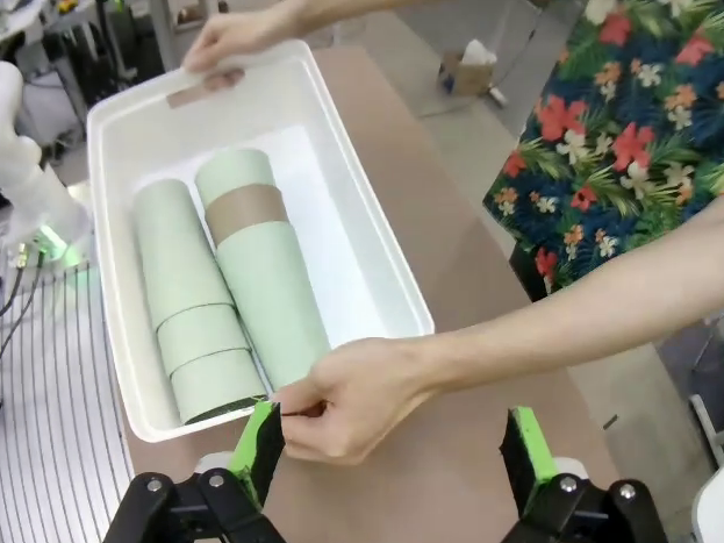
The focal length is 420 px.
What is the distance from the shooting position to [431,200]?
0.679 meters

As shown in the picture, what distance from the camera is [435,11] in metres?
3.022

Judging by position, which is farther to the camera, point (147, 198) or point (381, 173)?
point (381, 173)

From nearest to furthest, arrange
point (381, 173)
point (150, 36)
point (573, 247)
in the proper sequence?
point (573, 247) < point (381, 173) < point (150, 36)

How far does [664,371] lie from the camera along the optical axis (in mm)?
1504

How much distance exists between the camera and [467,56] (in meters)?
2.186

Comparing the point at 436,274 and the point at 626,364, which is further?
the point at 626,364

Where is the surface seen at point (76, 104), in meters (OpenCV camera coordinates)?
(-1.638, -0.975, 1.861)

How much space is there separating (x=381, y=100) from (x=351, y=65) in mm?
147

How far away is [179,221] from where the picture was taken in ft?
1.244

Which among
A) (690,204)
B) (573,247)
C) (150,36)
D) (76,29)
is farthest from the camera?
(150,36)

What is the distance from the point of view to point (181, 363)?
0.315 metres

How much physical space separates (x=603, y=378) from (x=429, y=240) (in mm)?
1324

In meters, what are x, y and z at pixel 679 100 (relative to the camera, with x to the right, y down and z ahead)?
(0.351, -0.194, 0.339)

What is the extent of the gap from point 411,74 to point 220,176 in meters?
2.411

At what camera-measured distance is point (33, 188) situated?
605 mm

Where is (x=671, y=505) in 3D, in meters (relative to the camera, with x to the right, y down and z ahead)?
(1.281, 0.954, 1.180)

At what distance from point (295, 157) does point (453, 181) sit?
1.103ft

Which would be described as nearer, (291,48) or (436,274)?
(291,48)

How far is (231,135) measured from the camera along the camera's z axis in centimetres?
46.0

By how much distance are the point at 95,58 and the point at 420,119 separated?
82.40 inches

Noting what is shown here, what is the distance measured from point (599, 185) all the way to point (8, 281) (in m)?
1.132

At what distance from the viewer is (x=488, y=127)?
2.230 meters
